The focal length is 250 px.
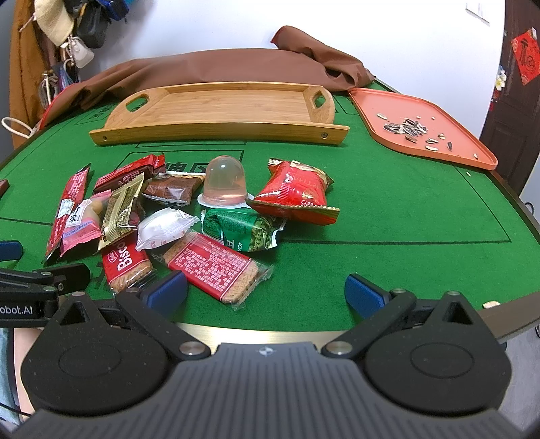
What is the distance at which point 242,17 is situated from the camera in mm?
802

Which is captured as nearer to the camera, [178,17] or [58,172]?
[58,172]

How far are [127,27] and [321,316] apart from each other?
1.331 m

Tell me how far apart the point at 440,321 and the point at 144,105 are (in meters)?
0.514

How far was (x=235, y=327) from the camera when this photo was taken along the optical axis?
0.445 feet

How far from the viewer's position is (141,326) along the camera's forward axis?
0.064m

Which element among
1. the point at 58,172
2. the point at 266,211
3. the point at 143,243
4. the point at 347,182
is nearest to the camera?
the point at 143,243

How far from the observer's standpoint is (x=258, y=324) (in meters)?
0.138

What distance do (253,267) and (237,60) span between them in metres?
0.574

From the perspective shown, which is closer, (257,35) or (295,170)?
(295,170)

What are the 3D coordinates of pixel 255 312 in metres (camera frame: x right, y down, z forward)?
(-0.006, 0.059, 0.144)

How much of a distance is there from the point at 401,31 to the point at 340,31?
28.6cm

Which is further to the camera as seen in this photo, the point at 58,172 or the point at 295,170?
the point at 58,172

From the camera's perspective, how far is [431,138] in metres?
0.349

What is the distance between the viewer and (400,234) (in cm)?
19.5

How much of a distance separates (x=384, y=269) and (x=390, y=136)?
0.265 m

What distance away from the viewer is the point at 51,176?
0.878ft

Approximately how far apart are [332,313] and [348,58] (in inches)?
26.64

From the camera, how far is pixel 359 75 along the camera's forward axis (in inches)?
21.76

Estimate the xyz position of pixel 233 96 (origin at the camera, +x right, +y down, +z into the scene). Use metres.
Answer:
(-0.064, -0.230, 0.450)

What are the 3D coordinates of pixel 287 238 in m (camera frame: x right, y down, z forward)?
(0.016, 0.018, 0.189)

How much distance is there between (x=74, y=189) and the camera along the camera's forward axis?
8.62 inches

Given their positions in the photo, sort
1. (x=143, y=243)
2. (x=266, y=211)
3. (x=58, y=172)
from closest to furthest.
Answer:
(x=143, y=243), (x=266, y=211), (x=58, y=172)
